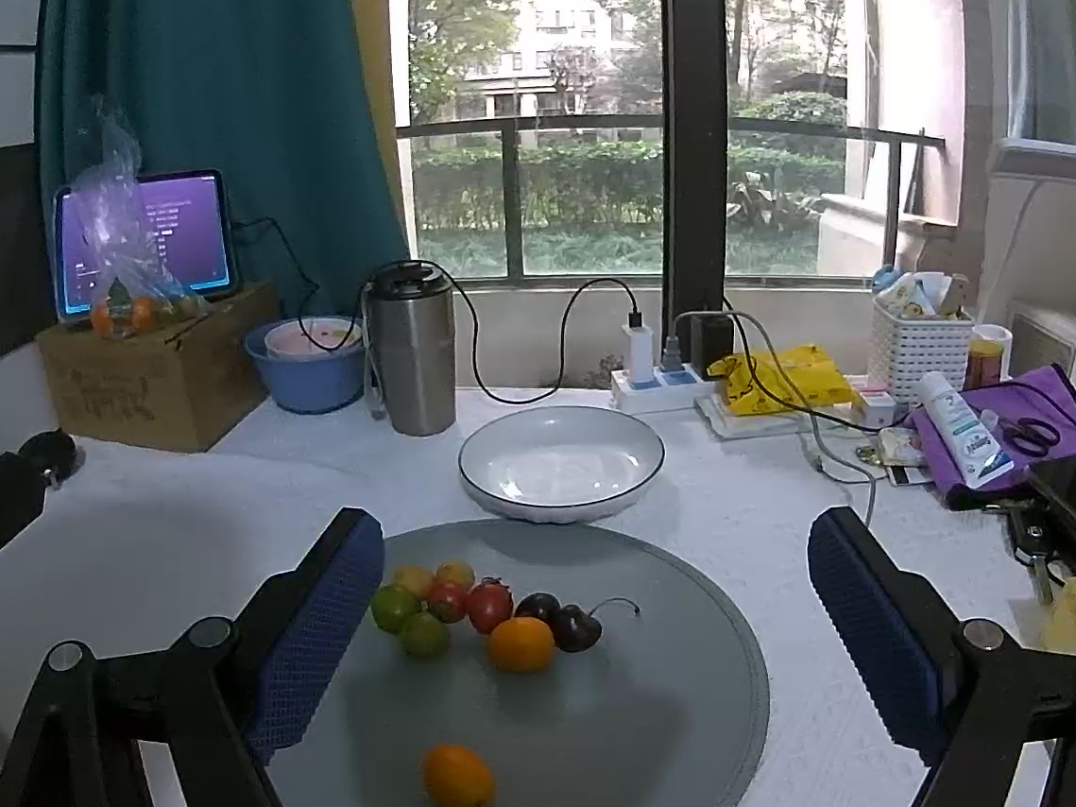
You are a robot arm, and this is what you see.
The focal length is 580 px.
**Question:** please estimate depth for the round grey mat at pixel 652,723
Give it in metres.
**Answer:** 0.259 m

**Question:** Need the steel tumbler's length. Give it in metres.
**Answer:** 0.181 m

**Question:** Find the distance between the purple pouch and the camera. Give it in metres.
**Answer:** 0.460 m

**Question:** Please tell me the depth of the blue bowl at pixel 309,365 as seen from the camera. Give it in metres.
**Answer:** 0.567 m

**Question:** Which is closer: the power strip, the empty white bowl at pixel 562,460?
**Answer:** The empty white bowl

